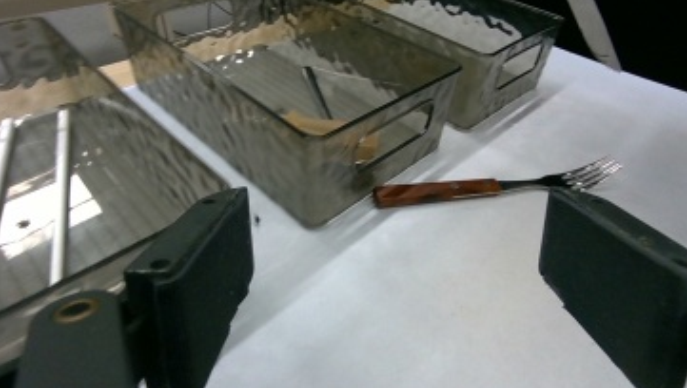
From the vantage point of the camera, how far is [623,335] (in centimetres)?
7.4

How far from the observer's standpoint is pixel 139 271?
66mm

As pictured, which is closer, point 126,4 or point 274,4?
point 126,4

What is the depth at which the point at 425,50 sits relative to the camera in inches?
12.73

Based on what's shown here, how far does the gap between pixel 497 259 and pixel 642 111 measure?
306mm

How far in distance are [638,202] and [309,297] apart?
273 mm

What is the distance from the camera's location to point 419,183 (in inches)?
12.06

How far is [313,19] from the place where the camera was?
0.402 meters

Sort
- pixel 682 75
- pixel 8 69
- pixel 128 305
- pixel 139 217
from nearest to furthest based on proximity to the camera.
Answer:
pixel 128 305 → pixel 139 217 → pixel 8 69 → pixel 682 75

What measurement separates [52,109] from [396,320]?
33.2 cm

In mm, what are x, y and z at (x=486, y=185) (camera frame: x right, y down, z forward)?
(110, -7, 311)

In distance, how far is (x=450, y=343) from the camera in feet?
0.736

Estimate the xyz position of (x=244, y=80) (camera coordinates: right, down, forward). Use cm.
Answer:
(-9.8, -11.3, 41.5)

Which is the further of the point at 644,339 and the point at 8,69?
the point at 8,69

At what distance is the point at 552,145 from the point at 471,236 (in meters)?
0.156

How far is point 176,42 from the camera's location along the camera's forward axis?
40.9 cm

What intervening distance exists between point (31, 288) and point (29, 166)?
4.48 inches

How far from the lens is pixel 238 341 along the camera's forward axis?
0.722 feet

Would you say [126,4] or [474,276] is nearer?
[474,276]

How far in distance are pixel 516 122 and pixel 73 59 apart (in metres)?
0.375

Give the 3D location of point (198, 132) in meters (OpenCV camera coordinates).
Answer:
(-0.116, -0.050, 0.338)

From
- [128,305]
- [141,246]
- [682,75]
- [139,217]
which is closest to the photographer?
[128,305]

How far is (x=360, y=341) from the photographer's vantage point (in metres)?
0.223
